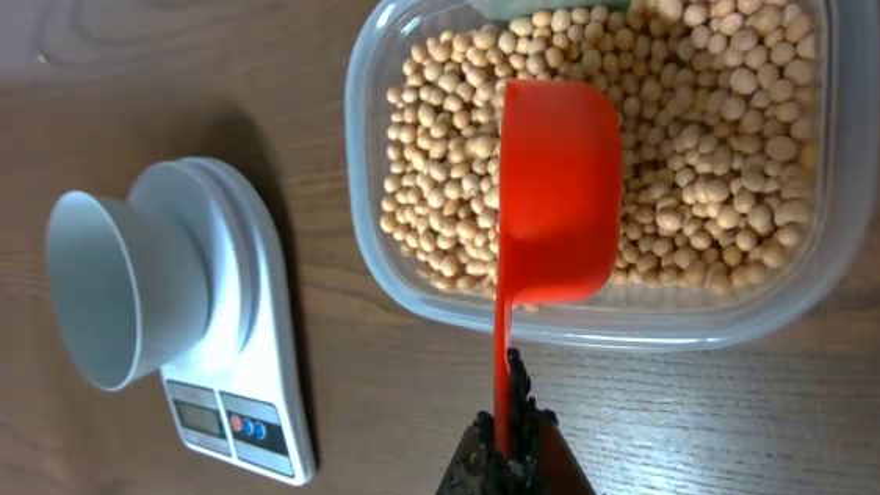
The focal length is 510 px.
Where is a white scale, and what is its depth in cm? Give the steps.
Location: (230, 381)
Edges: (193, 158), (251, 471)
Span in the image = √((251 - 193)² + (471 - 158)²) = 318 px
Physical span ≈ 22.0 cm
Depth = focal length × physical span / span in the image = 510 × 22.0 / 318 = 35.3 cm
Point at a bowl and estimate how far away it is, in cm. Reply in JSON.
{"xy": [638, 318], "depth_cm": 15.0}
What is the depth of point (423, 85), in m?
0.187
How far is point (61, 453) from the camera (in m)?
0.604
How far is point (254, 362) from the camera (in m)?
0.327
